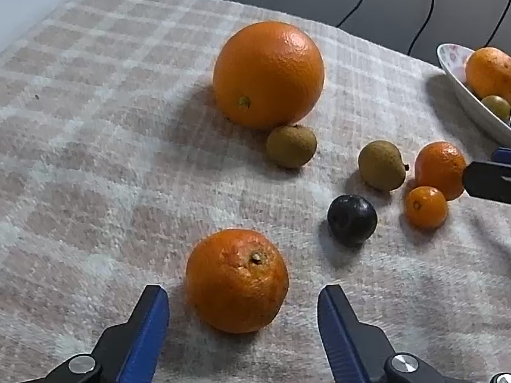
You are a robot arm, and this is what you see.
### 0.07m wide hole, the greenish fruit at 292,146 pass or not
yes

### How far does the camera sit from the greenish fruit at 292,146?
around 0.192m

